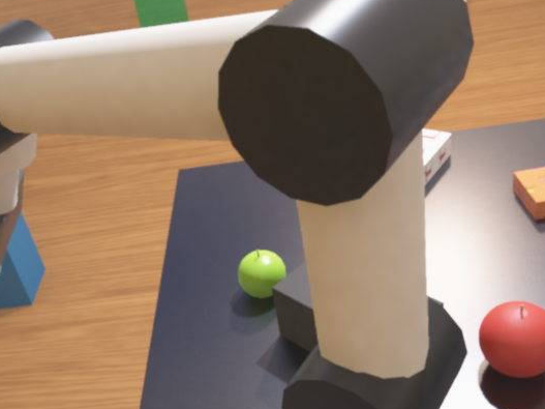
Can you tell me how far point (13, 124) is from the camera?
61.1cm

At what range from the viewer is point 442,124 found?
2.662 metres

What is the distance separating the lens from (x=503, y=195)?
100.3 centimetres

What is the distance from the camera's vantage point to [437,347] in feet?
1.684

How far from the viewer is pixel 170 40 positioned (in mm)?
453

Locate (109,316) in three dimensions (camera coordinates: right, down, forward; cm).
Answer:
(-47.8, 32.6, 201.2)

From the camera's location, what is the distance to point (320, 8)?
0.347 meters

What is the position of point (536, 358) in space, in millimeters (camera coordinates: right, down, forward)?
(256, 150, 694)

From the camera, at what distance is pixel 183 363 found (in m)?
0.811

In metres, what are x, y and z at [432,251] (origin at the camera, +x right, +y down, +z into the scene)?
(0.207, 0.061, 0.923)

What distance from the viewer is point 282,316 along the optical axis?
2.640 feet

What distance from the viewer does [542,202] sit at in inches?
36.73
